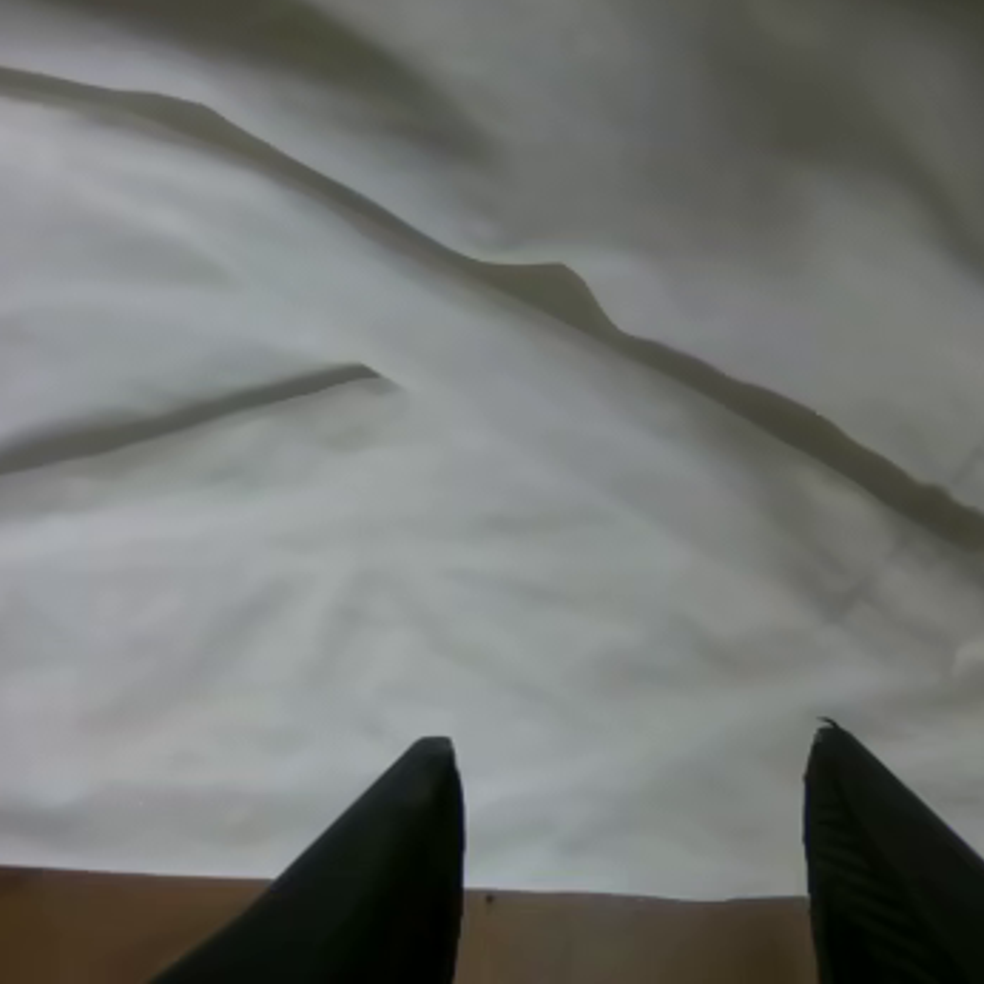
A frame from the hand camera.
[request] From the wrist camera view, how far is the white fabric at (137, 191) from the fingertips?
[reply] ~149 mm
